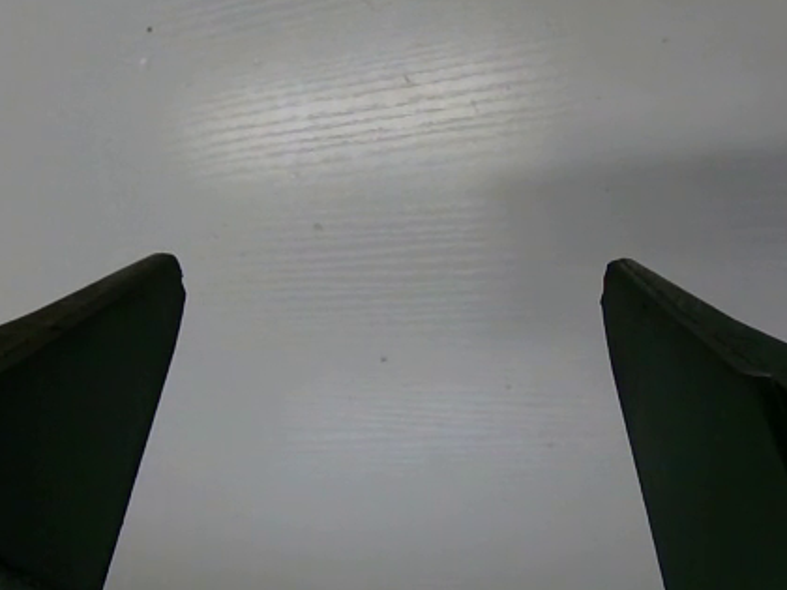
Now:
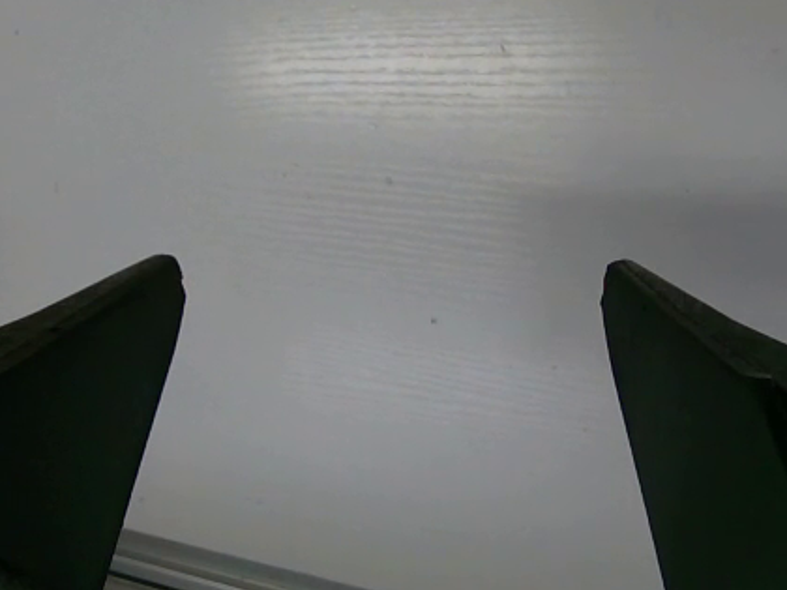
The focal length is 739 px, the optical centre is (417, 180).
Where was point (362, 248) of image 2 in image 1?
[302, 297]
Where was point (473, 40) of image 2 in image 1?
[376, 75]
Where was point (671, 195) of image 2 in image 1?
[592, 197]
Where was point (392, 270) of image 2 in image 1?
[335, 315]
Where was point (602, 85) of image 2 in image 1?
[507, 100]
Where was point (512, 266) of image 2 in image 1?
[451, 292]
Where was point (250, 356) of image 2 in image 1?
[208, 426]
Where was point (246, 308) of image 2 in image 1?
[197, 377]
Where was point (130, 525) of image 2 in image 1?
out of view
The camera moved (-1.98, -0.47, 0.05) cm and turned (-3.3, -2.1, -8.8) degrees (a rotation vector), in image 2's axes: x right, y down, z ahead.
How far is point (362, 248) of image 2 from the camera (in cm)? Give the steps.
Same point in image 1: (302, 297)
Lens distortion: small
With the camera's turn undone = (302, 297) rotated by (3.3, 2.1, 8.8) degrees = (317, 237)
Disparity in x = 317 - 362 = -45 px
Pixels from centre = 317 - 417 = -100 px
Depth = (focal length * move right - pixels from centre * move ahead) / disparity = (739 * (-1.98) - (-100) * 0.05) / (-45) = (-1463.22 - (-5)) / (-45) = -1458.22 / (-45) = 32.4 cm
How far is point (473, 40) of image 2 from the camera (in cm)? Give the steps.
Same point in image 1: (376, 75)
Lens distortion: small
With the camera's turn undone = (376, 75) rotated by (3.3, 2.1, 8.8) degrees = (423, 28)
Disparity in x = 423 - 473 = -50 px
Pixels from centre = 423 - 417 = 6 px
Depth = (focal length * move right - pixels from centre * move ahead) / disparity = (739 * (-1.98) - 6 * 0.05) / (-50) = (-1463.22 - 0.3) / (-50) = -1463.52 / (-50) = 29.3 cm
